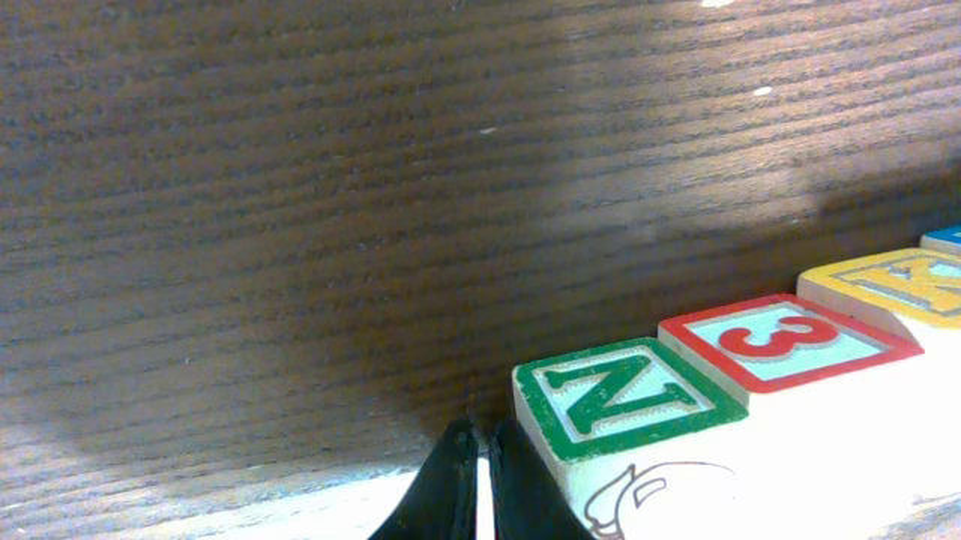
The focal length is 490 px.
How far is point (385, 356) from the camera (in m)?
0.09
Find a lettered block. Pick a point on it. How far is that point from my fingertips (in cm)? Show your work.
Where the fingertips would meet: pixel (479, 443), depth ≈ 9.5 cm
Lettered block: pixel (628, 420), depth ≈ 7.5 cm
Ahead = object depth − fingertip depth = 7.5 − 9.5 = -2.0 cm
Right of the fingertips ≈ 2.3 cm
Down from the fingertips ≈ -1.1 cm
Distance = √(ahead² + right² + down²) = √((-2.0)² + 2.3² + (-1.1)²) = 3.2 cm
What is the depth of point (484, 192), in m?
0.08
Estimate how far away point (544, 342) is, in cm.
9.3
